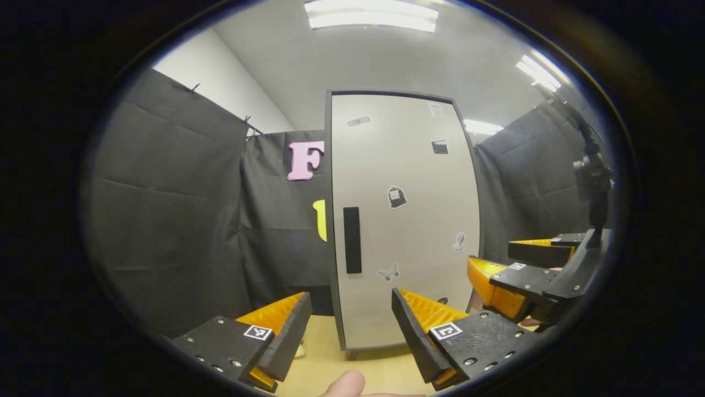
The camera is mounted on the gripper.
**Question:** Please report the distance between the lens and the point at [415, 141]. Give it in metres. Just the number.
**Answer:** 0.389

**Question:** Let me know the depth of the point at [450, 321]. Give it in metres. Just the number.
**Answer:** 0.071

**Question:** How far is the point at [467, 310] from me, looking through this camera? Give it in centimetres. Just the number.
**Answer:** 33.9

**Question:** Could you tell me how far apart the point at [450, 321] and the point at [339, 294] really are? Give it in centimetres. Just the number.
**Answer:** 34.2

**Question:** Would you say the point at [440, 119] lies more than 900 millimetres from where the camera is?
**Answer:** no

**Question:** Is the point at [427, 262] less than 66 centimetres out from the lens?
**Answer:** yes

